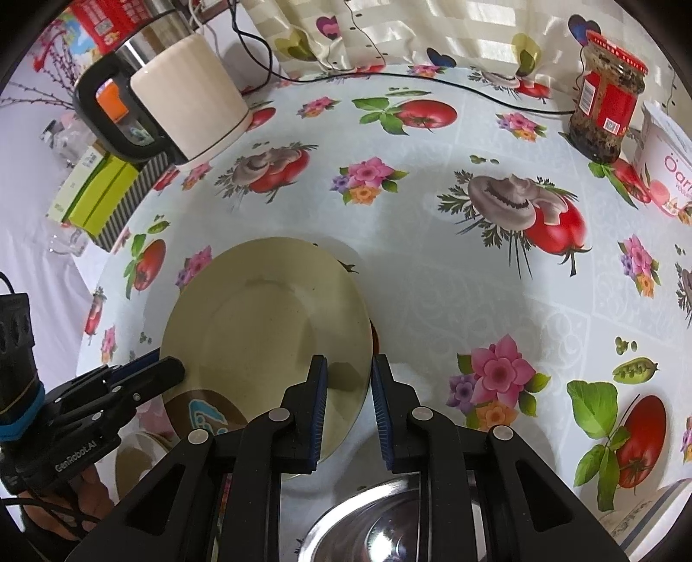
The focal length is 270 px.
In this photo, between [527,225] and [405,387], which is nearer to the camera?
[405,387]

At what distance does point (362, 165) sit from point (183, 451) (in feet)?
0.74

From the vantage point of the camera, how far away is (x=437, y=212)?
0.17m

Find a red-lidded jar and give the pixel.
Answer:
(606, 100)

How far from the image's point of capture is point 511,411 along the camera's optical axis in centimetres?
11.4

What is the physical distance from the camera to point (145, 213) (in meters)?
0.31

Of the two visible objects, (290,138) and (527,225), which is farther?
(290,138)

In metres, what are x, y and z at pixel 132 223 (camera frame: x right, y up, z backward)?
(-0.337, 0.112, -0.311)

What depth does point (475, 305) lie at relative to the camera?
5.58 inches

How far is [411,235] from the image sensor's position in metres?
0.17

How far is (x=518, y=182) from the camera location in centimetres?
16.4

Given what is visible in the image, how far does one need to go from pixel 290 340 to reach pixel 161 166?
17.26 inches

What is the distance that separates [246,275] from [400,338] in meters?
0.11

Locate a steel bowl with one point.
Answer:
[381, 528]

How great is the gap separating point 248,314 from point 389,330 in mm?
88

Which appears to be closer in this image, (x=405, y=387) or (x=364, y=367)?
(x=405, y=387)

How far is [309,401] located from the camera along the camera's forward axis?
0.277ft

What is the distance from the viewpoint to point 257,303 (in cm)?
16.3

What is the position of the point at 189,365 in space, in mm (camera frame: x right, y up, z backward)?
(-107, -49, -155)

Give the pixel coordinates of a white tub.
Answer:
(666, 173)

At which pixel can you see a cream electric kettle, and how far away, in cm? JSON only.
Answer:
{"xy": [186, 100], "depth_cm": 21.9}
